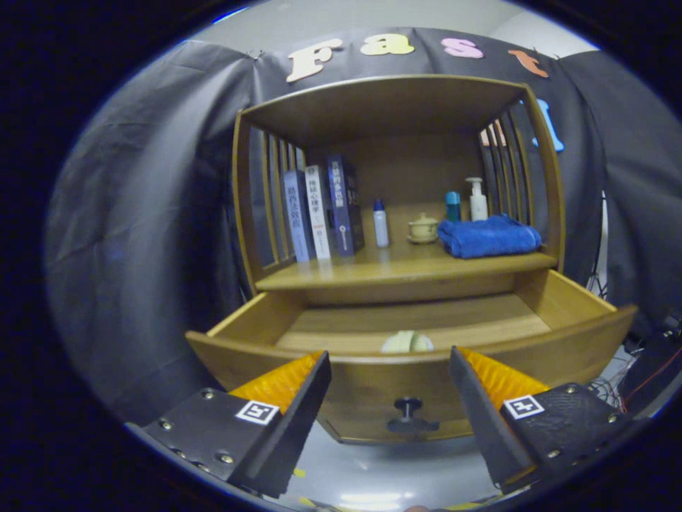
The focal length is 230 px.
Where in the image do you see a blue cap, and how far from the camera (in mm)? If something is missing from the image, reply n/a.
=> [379, 205], 578 mm
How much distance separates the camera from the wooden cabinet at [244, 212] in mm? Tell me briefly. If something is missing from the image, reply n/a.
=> Looks like 384 mm.
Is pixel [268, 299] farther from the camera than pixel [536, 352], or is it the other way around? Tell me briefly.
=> Pixel [268, 299] is further.
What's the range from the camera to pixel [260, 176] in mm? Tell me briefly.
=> 788 mm.
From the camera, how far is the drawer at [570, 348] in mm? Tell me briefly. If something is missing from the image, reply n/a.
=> 113 mm from the camera.
